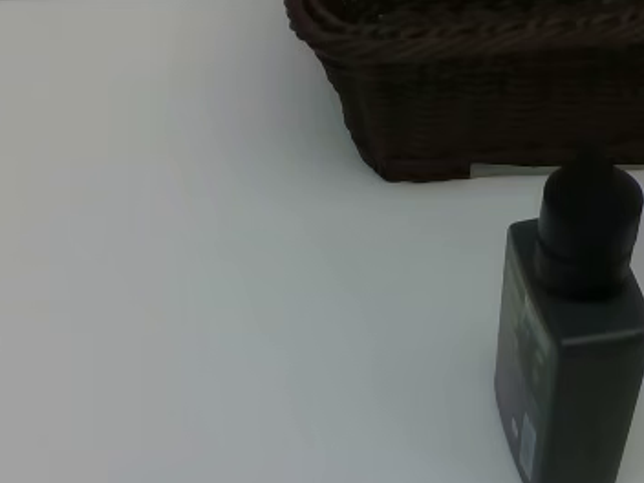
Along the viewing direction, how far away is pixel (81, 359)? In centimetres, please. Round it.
49
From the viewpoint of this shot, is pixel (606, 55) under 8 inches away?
No
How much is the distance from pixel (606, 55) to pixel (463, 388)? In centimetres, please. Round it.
16
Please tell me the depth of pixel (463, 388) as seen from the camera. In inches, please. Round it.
18
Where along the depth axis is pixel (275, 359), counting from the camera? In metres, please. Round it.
0.48
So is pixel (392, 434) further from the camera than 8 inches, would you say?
Yes
